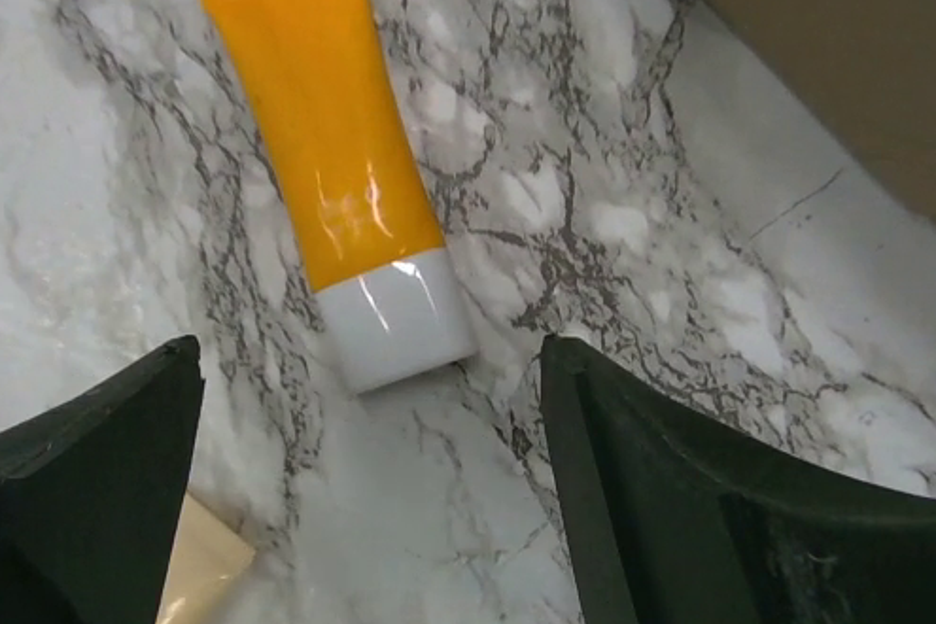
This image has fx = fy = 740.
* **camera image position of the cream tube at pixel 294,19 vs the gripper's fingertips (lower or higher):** Higher.
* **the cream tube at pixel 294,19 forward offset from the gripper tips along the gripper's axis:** 0.093 metres.
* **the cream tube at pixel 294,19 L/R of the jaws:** Left.
